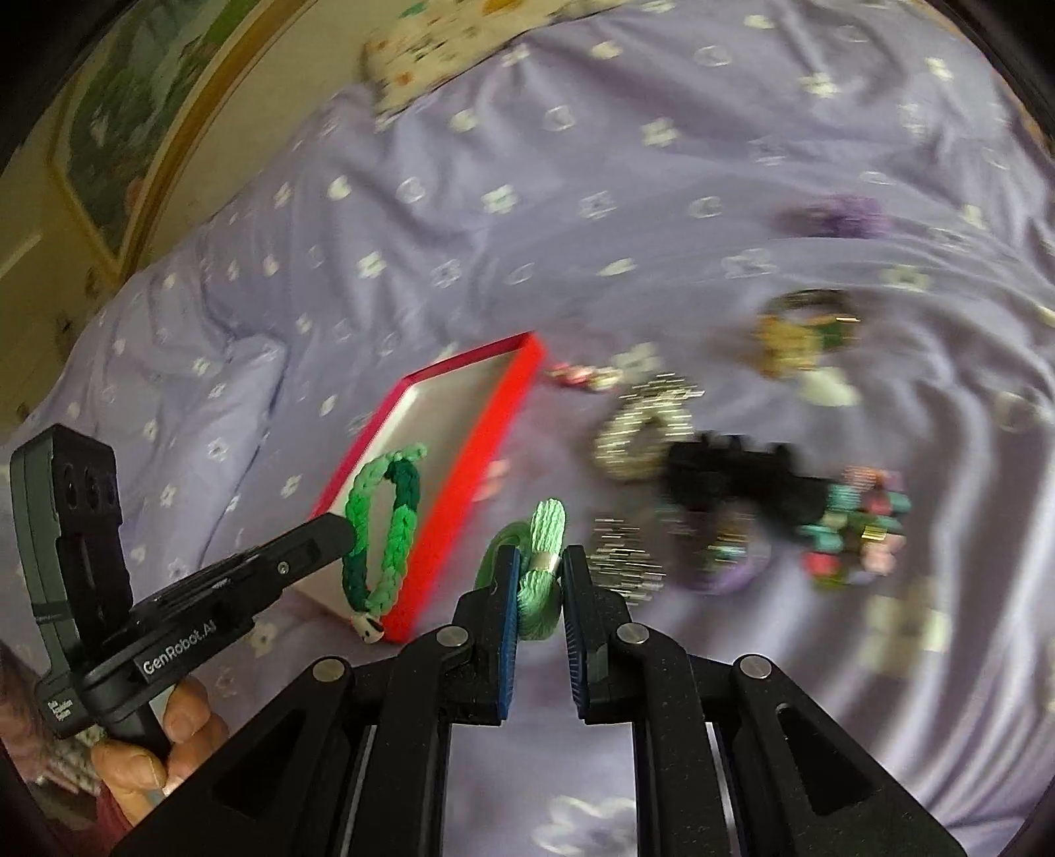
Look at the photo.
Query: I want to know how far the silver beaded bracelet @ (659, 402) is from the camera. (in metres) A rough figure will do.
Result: 0.25 m.
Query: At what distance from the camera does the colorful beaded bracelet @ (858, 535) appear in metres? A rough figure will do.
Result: Roughly 0.13 m from the viewpoint.
